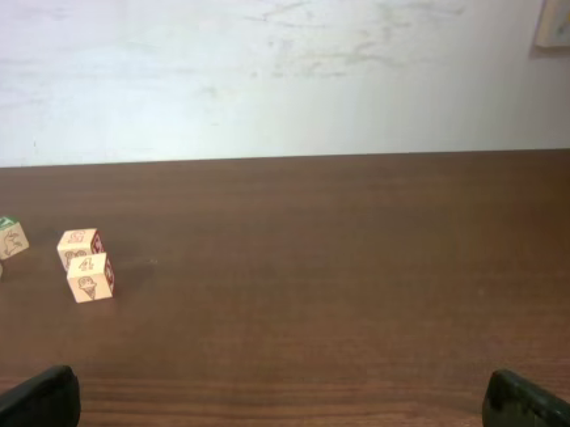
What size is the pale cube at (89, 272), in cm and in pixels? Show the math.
Physical span ~ 3.9 cm
Opposite edges: (87, 255), (94, 299)
Apparent span = sqrt((94 - 87)**2 + (299 - 255)**2) = 45 px
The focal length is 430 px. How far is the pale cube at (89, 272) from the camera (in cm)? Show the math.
Distance from the camera = focal length * physical span / apparent span = 430 * 3.9 / 45 = 37.3 cm
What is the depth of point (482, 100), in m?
0.583
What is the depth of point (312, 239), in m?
0.445
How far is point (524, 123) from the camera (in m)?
0.602
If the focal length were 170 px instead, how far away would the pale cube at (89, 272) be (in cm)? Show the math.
Distance from the camera = focal length * physical span / apparent span = 170 * 3.9 / 45 = 14.7 cm
